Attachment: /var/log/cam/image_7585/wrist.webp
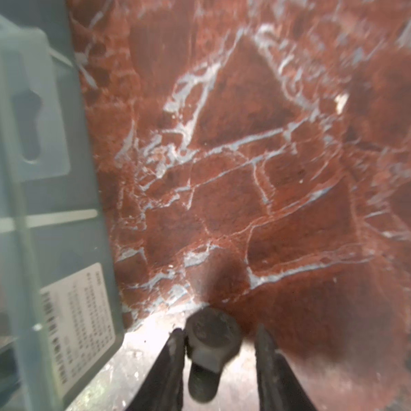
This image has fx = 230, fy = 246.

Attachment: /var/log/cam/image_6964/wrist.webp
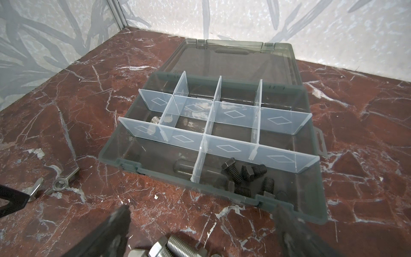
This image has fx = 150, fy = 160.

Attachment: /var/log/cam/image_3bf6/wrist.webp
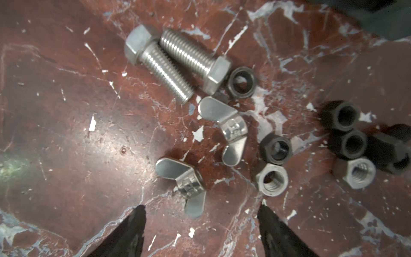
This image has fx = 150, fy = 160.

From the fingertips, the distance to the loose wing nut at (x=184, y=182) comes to 0.8 inches.
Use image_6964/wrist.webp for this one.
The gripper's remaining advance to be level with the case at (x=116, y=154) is 5.5 inches.
